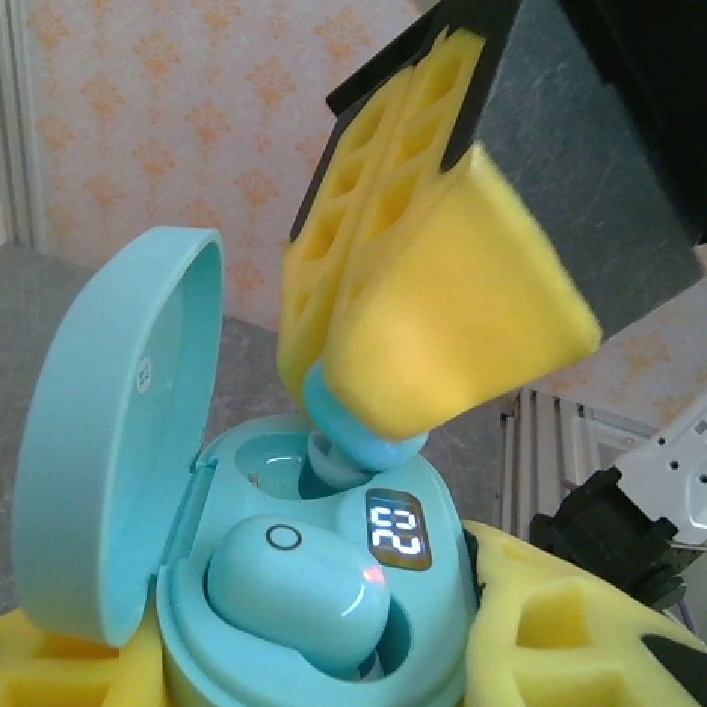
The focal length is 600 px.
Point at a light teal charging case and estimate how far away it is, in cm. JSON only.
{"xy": [150, 514], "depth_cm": 7.6}
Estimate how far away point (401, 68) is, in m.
0.123
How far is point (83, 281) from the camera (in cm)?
78.1
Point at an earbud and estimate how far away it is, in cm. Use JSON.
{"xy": [293, 585], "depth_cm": 6.1}
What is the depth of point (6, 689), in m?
0.057
